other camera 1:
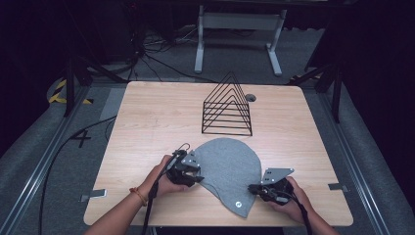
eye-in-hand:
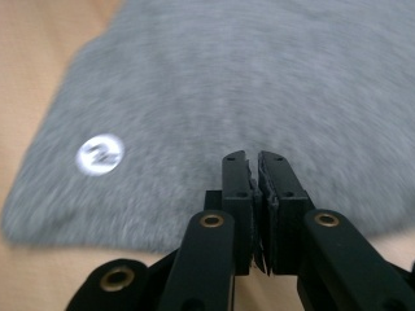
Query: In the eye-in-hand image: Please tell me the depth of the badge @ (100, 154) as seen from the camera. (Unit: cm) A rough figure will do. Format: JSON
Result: {"value_cm": 13}
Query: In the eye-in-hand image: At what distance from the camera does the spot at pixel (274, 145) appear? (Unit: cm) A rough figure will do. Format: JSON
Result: {"value_cm": 11}
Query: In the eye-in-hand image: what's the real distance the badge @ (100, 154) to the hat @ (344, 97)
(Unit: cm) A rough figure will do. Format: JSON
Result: {"value_cm": 11}
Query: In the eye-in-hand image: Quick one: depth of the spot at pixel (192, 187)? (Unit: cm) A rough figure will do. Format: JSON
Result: {"value_cm": 10}
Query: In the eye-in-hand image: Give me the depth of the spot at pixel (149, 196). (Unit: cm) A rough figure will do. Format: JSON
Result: {"value_cm": 12}
